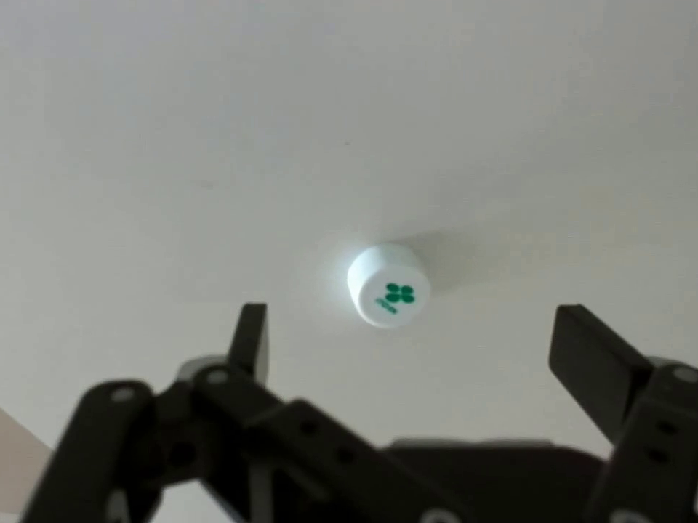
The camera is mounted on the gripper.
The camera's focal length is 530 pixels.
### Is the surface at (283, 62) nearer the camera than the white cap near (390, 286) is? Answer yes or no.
yes

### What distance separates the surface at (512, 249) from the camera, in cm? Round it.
The surface at (512, 249) sits about 22 cm away.

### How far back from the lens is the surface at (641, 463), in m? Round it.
That's 0.08 m.

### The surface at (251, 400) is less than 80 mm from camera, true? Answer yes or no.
no

